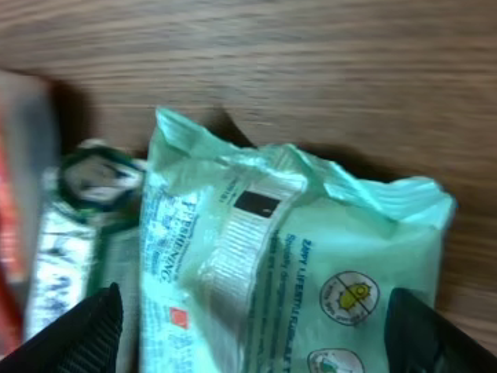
- Do the fingers need to come up or go down in the wrist cam's view to aim at the crinkled teal plastic packet at (282, 242)?
- up
- the depth at the crinkled teal plastic packet at (282, 242)? In cm, please. No need to be exact.
- about 10 centimeters
